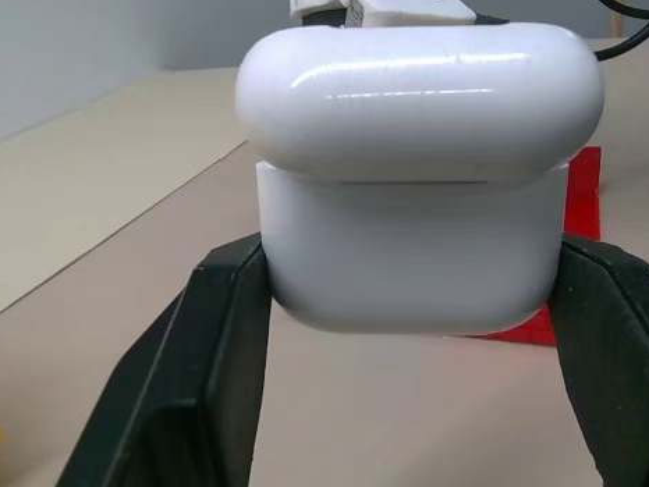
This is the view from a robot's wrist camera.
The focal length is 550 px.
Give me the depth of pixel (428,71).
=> I'd say 0.068m.
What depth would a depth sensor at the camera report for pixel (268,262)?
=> Looks like 0.092m.
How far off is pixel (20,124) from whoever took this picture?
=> I'd say 0.733m.
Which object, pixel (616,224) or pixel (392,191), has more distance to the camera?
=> Pixel (616,224) is further.
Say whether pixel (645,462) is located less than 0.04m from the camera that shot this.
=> no
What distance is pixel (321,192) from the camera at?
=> It's 0.083m away.
